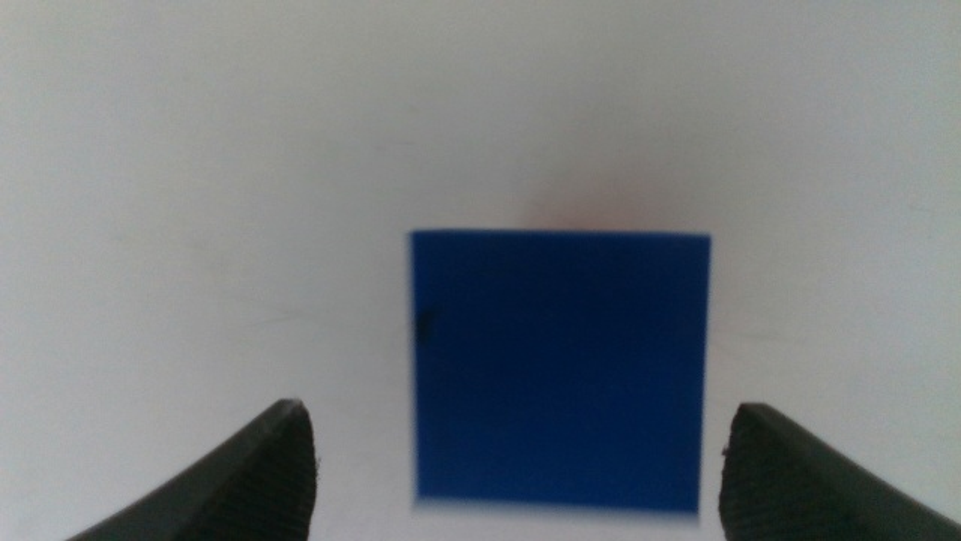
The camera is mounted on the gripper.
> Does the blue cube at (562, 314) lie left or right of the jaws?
Right
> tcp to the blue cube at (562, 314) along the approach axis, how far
~2.7cm
